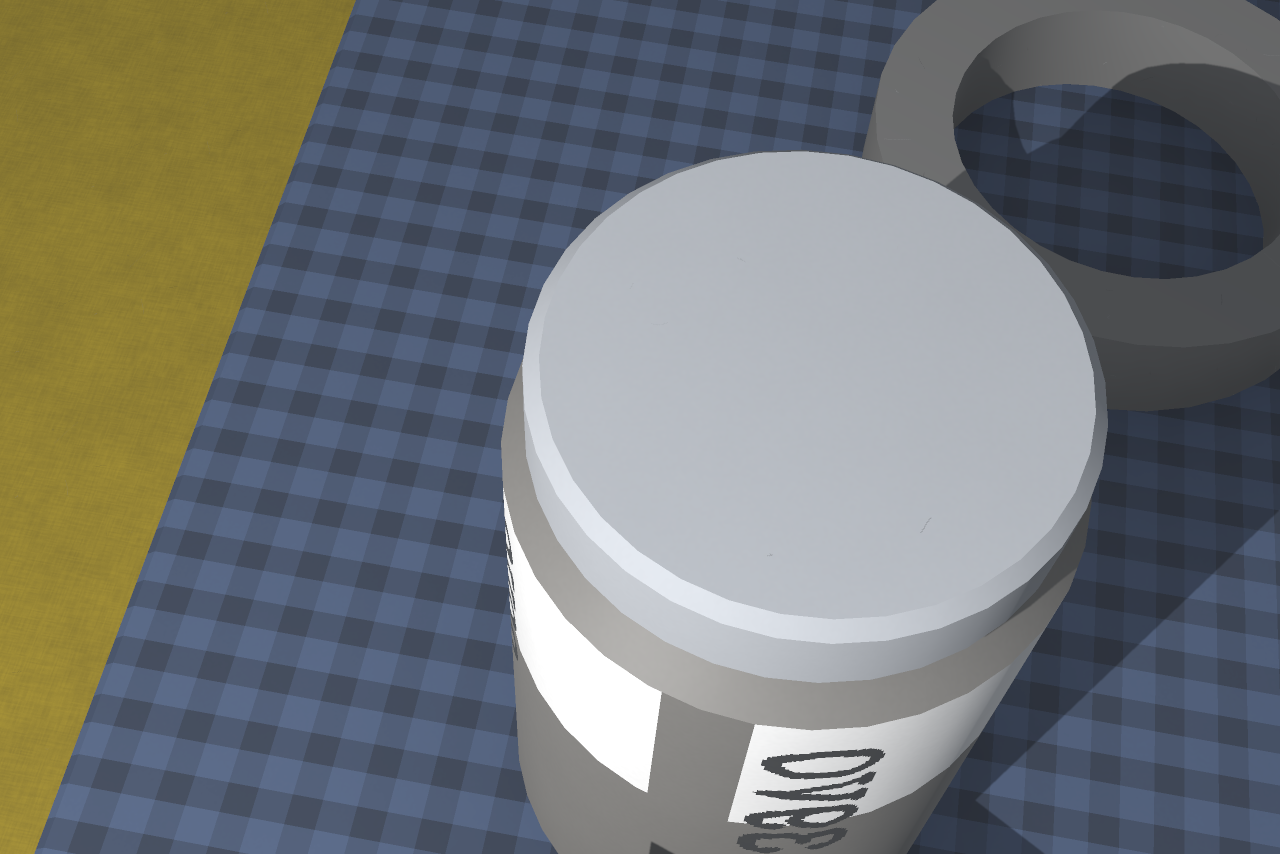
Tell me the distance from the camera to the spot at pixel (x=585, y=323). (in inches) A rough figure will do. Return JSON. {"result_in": 8}
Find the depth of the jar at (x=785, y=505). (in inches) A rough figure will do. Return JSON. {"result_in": 7}
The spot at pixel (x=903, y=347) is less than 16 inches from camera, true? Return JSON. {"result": true}
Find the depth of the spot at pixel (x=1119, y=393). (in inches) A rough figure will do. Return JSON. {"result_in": 13}
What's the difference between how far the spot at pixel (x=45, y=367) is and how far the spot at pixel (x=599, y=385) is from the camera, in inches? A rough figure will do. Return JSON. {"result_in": 48}
